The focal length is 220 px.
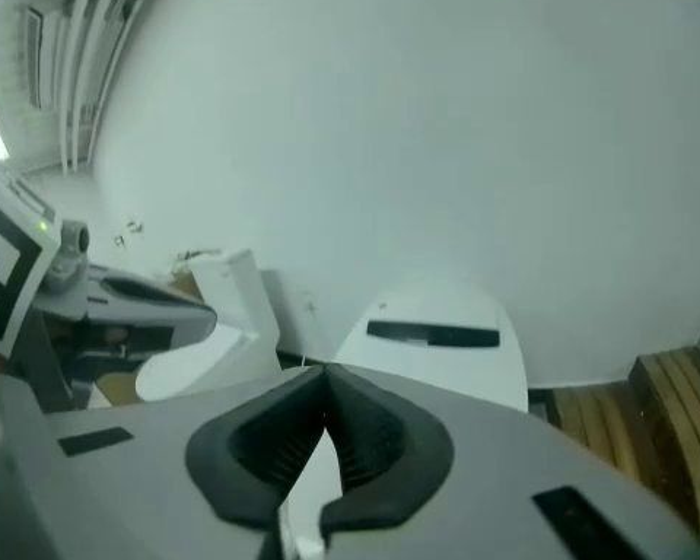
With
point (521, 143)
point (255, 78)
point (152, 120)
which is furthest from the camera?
point (152, 120)

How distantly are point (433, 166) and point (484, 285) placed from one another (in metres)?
0.38

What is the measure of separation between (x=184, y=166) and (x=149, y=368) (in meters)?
1.02

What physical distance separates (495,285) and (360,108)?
65.5cm

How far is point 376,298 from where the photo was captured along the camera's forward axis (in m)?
0.79

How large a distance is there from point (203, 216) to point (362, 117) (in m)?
0.95

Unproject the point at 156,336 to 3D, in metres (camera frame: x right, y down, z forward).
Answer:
(-0.124, 0.040, 0.112)

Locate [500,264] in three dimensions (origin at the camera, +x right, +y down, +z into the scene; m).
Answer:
(0.437, -0.036, 0.579)

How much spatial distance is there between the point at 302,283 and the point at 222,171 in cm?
62.8

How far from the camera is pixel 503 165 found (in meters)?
0.47

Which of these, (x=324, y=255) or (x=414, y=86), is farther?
(x=324, y=255)

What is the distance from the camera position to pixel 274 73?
1.795 feet

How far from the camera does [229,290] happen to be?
33.52 inches

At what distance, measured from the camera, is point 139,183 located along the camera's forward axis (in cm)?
114.2

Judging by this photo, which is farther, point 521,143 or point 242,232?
point 242,232

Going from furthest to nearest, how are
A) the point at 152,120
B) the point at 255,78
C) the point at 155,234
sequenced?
the point at 155,234, the point at 152,120, the point at 255,78

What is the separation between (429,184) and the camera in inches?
22.31

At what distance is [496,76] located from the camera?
368 millimetres

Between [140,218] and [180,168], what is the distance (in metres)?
0.87

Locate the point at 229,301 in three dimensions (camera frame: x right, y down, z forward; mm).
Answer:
(-523, 101, 886)

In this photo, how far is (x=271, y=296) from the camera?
1.03 metres

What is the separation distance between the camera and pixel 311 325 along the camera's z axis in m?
1.01

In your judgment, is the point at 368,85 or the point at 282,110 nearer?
the point at 368,85
